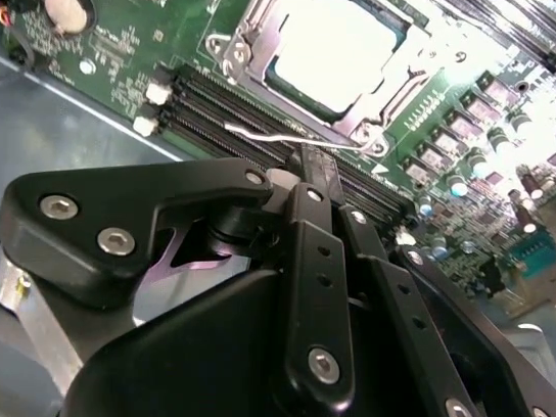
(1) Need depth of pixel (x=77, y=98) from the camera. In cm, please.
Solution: Approx. 21.0 centimetres
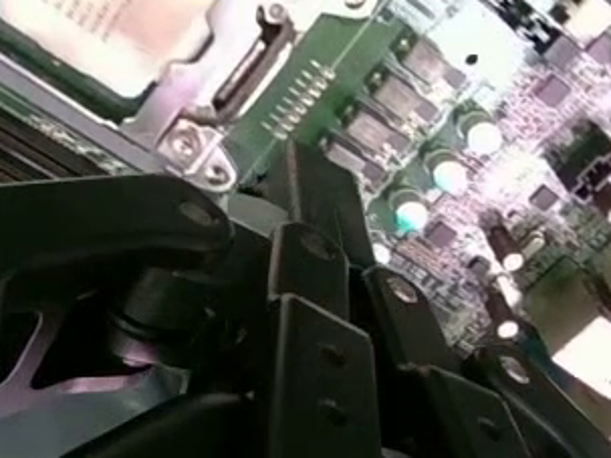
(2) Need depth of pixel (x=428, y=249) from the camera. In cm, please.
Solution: Approx. 22.0 centimetres
